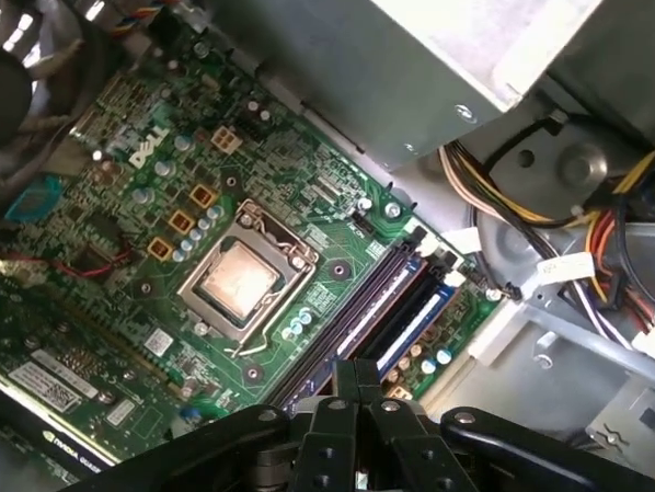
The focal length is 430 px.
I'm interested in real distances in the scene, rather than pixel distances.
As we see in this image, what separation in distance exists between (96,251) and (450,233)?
0.195 meters

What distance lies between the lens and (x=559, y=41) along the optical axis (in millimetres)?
90

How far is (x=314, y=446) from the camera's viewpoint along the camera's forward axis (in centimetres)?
9.0

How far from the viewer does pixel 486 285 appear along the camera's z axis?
240mm

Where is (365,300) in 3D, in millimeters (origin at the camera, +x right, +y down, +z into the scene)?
(20, 29, 232)

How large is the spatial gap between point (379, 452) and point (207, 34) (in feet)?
0.715

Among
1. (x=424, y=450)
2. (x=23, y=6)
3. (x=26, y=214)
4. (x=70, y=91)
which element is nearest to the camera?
(x=424, y=450)

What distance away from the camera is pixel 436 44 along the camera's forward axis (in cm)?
9.0

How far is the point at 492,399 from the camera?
26.3 cm

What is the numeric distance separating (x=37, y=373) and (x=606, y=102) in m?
0.300

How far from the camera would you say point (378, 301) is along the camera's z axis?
22.5 cm

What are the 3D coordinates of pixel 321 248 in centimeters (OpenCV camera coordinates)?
(-0.3, 0.1, 23.6)

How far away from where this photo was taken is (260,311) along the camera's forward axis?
23.3 centimetres

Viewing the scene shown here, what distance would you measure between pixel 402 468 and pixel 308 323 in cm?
15.8

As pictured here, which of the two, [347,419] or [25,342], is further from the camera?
[25,342]

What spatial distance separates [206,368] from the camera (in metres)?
0.241

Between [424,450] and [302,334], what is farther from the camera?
[302,334]

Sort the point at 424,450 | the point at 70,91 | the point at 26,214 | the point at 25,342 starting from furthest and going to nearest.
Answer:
the point at 26,214
the point at 25,342
the point at 70,91
the point at 424,450

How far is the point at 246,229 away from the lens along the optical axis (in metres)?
0.232

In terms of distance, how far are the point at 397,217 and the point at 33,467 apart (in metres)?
0.250

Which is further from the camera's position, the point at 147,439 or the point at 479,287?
the point at 479,287

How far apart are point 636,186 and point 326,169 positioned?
0.490 ft

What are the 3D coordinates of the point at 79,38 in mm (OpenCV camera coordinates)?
(-88, -73, 150)
